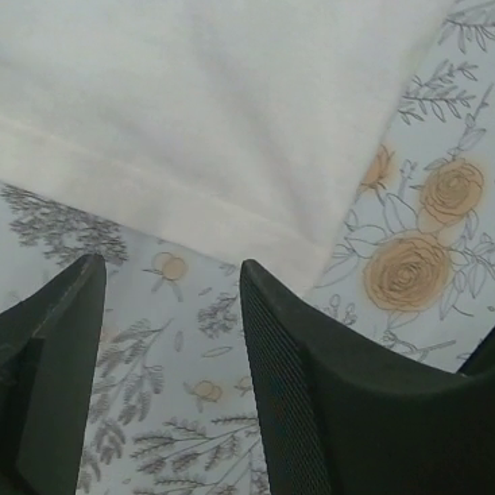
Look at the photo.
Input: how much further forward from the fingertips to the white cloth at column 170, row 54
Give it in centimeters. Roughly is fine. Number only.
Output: 9
